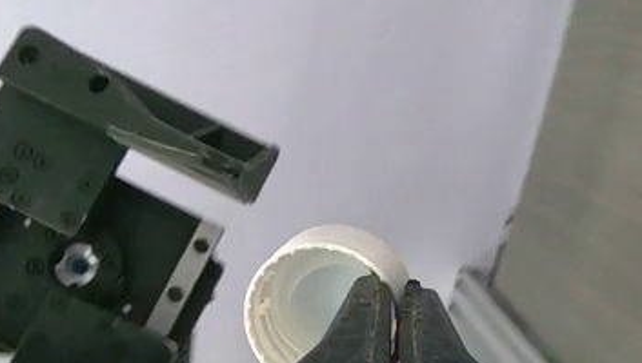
In camera coordinates, the point at (622, 149) has a depth of 601 mm.
Seen from the camera, of the point at (84, 115) and the point at (421, 24) the further one is the point at (421, 24).
The actual distance between the point at (311, 37) and the point at (421, 24) is close to 110 mm.
The estimated depth of the point at (621, 307) from the camera is 566 mm.
From the viewpoint of this photo, the point at (99, 97) is 275 mm away.
From the lens, the point at (355, 149) is about 807 mm away.
The camera is separated from the point at (311, 37) by 768 mm.
